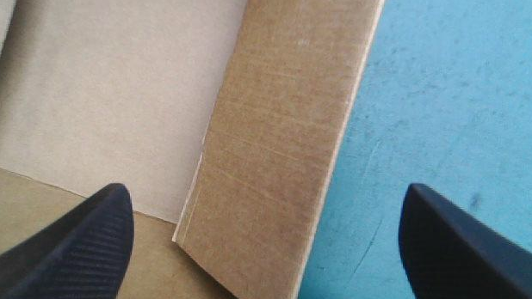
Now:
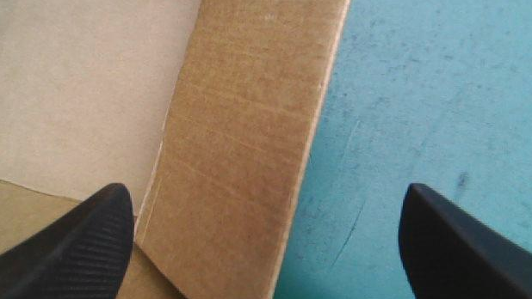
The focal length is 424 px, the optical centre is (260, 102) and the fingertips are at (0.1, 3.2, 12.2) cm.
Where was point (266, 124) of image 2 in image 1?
[297, 135]
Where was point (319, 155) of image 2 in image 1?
[342, 171]
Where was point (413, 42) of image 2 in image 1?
[432, 69]
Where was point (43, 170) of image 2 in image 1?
[90, 178]
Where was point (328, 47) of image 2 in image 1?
[355, 68]
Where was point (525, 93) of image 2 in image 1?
out of view
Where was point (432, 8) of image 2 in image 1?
[451, 37]
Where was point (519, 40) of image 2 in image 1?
out of view
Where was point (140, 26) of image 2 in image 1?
[181, 49]
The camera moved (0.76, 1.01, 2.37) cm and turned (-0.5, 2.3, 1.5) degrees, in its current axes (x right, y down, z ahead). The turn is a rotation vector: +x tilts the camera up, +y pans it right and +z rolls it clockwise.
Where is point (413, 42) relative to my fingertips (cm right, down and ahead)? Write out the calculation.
Same point in image 1: (432, 69)
Lens distortion: small
Without the rotation = (432, 69) rotated by (0.5, -2.3, -1.5) degrees = (412, 62)
Shift in y = 62 − 42 = 20 px
Pixels from centre = 62 − 102 = -40 px
Depth = (focal length × move down − pixels from centre × move ahead) / shift = (424 × 1.01 − (-40) × 2.37) / 20 = (428.24 − (-94.8)) / 20 = 523.04 / 20 = 26.2 cm
Right of the camera = (x − centre x) × depth / focal length = (413 − 260) × 26.2 / 424 = 9.5 cm
Down from the camera = (y − centre y) × depth / focal length = (42 − 102) × 26.2 / 424 = -3.7 cm
From the fingertips = (right, down, depth) − fingertips = (9.5, -3.7, 26.2) − (0.1, 3.2, 12.2) = (9.4, -6.9, 14.0) cm
Would the fingertips close on that exact spot? no
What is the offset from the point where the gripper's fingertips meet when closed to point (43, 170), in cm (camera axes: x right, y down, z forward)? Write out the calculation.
Same point in image 1: (90, 178)
Lens distortion: small
Without the rotation = (90, 178) rotated by (0.5, -2.3, -1.5) degrees = (72, 180)
Shift in x = 72 − 43 = 29 px
Pixels from centre = 72 − 260 = -188 px
Depth = (focal length × move right − pixels from centre × move ahead) / shift = (424 × 0.76 − (-188) × 2.37) / 29 = (322.24 − (-445.56)) / 29 = 767.8 / 29 = 26.5 cm
Right of the camera ≈ -13.4 cm
Down from the camera ≈ 4.2 cm
From the fingertips = (right, down, depth) − fingertips = (-13.4, 4.2, 26.5) − (0.1, 3.2, 12.2) = (-13.5, 1.0, 14.3) cm
Would the fingertips close on that exact spot? no
